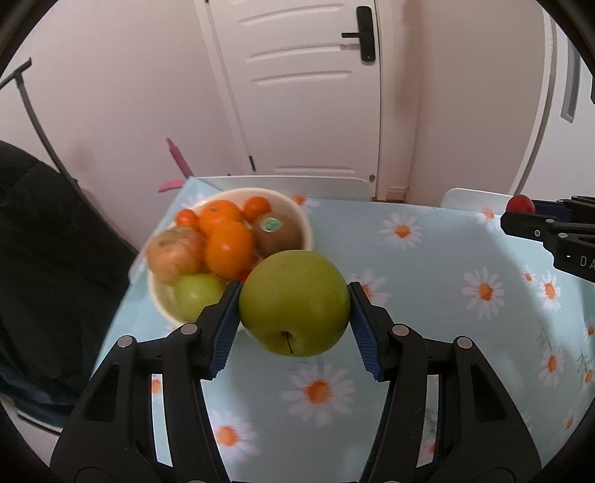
**in the picture how much farther away the surface at (133, 303) is than the surface at (233, 381)**
~2.0in

**What distance is the surface at (383, 362) from the camera at?**
~2.5in

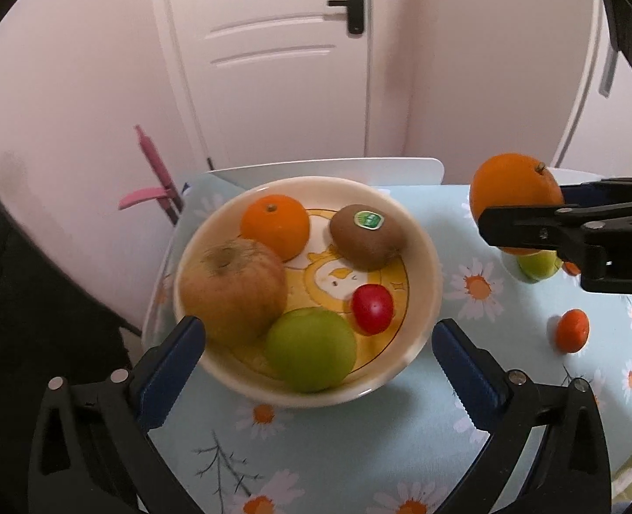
**What distance is the surface at (223, 200) from the camera at?**
~10.2in

